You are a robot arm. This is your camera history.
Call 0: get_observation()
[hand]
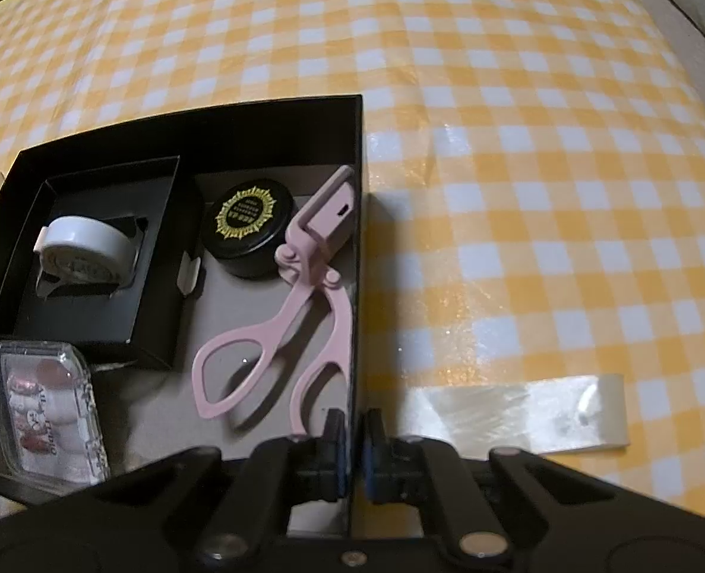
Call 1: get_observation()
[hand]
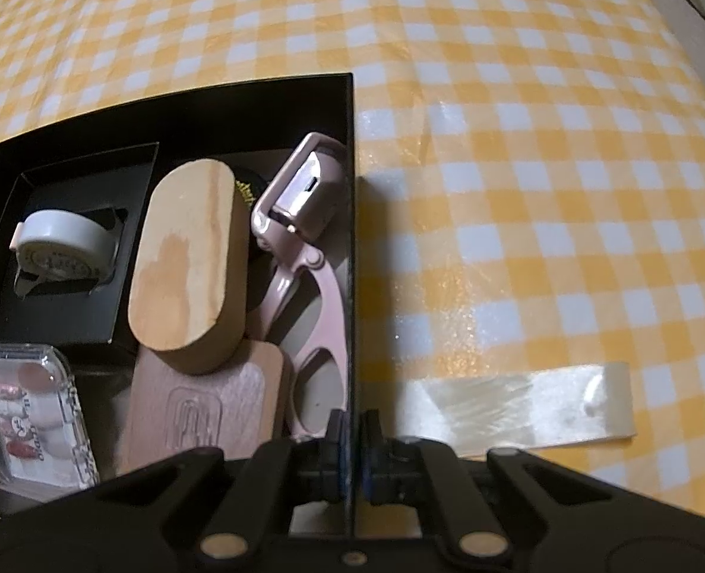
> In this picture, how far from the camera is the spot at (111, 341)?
Roughly 152 mm.
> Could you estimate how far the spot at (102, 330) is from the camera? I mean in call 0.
The camera is 177 mm from the spot at (102, 330).
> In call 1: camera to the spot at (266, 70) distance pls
Its depth is about 246 mm.
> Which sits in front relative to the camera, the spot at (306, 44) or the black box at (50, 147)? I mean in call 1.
It looks like the black box at (50, 147) is nearer.
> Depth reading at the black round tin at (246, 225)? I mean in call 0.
The depth is 201 mm.
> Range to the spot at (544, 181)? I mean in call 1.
Maybe 209 mm.
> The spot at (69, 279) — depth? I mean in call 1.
179 mm.
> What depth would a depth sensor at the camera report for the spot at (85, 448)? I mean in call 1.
Roughly 154 mm from the viewpoint.
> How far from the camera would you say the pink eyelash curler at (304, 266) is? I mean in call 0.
Somewhere near 182 mm.
